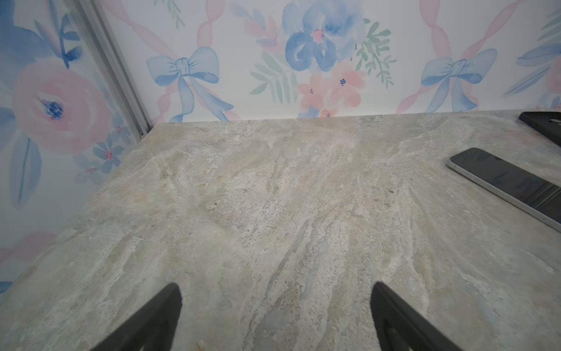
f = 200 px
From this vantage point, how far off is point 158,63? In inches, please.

Its depth is about 15.3 in.

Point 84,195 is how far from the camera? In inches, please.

Looks like 12.9 in.

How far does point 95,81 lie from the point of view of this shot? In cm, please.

I'd estimate 35.2 cm.

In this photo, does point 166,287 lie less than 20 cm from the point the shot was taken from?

yes

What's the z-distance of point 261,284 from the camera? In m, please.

I'd say 0.186 m.

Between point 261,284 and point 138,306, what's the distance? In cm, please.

Just about 11.1 cm.

